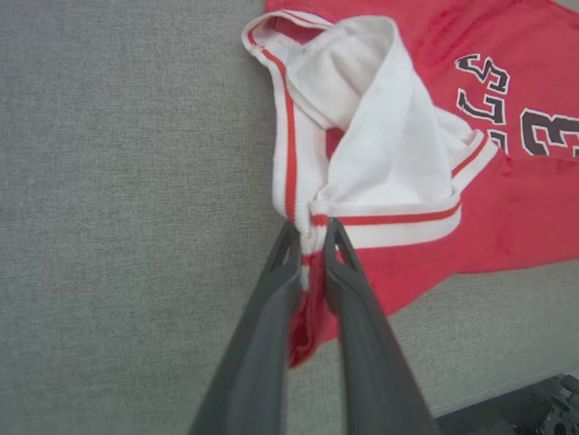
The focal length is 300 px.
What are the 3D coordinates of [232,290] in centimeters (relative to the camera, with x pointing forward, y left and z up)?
(16.2, 3.1, -3.9)

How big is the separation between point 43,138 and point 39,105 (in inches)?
0.77

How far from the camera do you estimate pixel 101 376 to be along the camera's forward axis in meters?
0.146

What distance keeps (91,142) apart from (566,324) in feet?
1.123

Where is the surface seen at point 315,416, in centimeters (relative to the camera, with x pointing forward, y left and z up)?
(16.6, -1.5, -11.2)

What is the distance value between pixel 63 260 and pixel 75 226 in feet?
0.058

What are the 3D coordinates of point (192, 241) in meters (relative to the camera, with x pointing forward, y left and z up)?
(0.161, 0.052, -0.012)

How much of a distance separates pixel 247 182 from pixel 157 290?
0.244 ft

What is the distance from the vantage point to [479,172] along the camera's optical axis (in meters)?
0.188

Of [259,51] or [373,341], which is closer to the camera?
[373,341]

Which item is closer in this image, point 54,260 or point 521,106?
point 54,260

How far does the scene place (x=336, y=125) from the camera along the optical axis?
147 millimetres

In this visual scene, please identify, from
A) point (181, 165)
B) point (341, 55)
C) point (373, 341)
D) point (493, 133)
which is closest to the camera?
point (373, 341)

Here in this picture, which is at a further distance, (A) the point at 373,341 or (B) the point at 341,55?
(B) the point at 341,55

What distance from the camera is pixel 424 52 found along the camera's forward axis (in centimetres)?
20.7

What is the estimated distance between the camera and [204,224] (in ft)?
0.534

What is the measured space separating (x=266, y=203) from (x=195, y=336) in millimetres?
80

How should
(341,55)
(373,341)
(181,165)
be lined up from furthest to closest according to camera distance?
(181,165) > (341,55) > (373,341)

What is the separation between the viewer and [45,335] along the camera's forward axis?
0.143 meters

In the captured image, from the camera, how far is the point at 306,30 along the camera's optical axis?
0.180m

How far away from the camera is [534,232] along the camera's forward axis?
0.662ft

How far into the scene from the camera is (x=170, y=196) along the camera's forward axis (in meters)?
0.161
